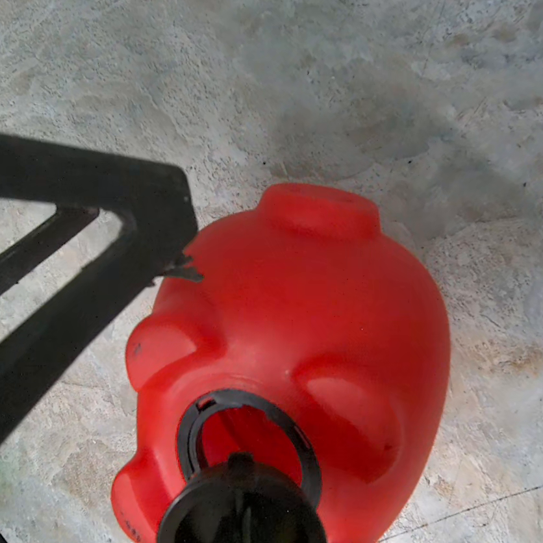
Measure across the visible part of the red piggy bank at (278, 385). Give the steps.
Actual span ~ 8.4 cm
Edge pixels: (147, 317), (425, 462)
Apparent span = sqrt((425 - 147)**2 + (462 - 317)**2) = 314 px
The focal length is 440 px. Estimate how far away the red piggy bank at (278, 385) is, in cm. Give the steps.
Depth = focal length * actual span / apparent span = 440 * 8.4 / 314 = 11.8 cm
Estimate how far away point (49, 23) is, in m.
0.268
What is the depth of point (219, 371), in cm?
11.6
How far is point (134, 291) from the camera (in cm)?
9.1
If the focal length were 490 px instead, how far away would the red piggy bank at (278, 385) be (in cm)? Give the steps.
Depth = focal length * actual span / apparent span = 490 * 8.4 / 314 = 13.1 cm
